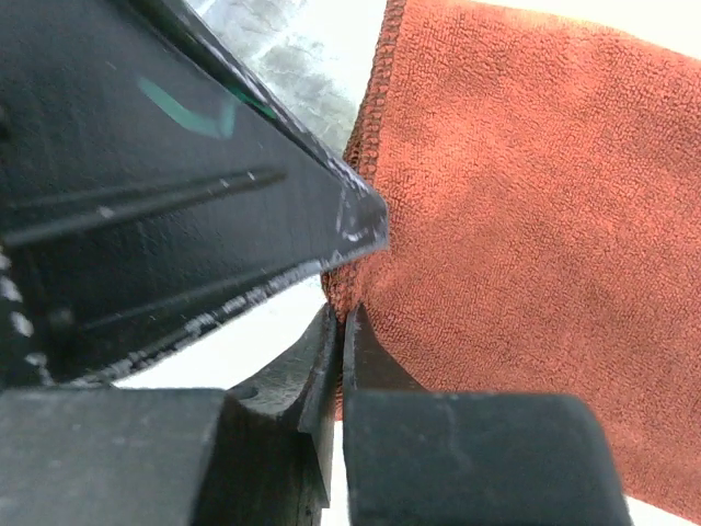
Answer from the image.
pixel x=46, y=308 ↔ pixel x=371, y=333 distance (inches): 2.8
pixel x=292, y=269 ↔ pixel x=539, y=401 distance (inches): 2.7
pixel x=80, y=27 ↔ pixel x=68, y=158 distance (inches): 0.7
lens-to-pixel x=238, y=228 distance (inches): 3.3
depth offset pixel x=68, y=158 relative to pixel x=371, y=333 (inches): -1.9
